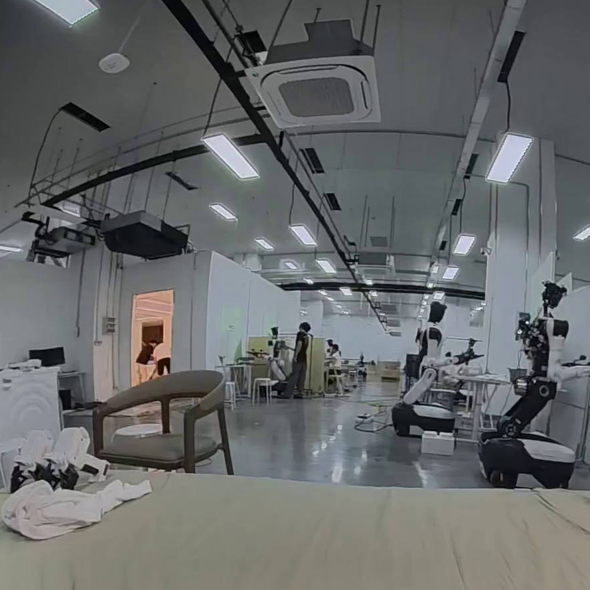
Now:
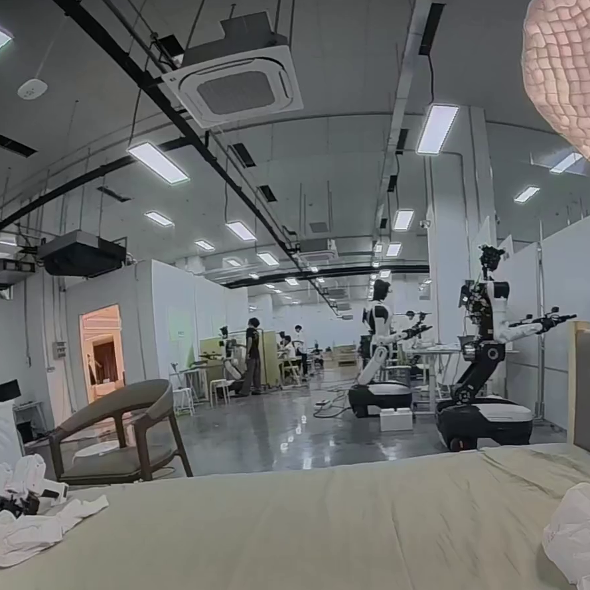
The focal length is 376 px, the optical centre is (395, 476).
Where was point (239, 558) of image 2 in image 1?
[296, 572]
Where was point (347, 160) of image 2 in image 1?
[415, 179]
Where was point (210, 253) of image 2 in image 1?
[269, 252]
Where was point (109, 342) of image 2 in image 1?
[158, 325]
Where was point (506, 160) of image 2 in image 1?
[570, 196]
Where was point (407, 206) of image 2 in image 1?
[469, 231]
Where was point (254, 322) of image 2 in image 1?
[305, 327]
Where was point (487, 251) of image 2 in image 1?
[550, 287]
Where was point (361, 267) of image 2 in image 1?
[415, 286]
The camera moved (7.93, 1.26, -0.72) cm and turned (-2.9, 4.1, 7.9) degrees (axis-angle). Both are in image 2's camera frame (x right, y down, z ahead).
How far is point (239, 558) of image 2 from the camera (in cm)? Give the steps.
In image 1: (296, 572)
Lens distortion: too large to triangulate
Depth by eye ≈ 58.2 cm
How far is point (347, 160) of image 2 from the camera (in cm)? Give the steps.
In image 1: (415, 179)
Lens distortion: too large to triangulate
Depth by eye ≈ 524.5 cm
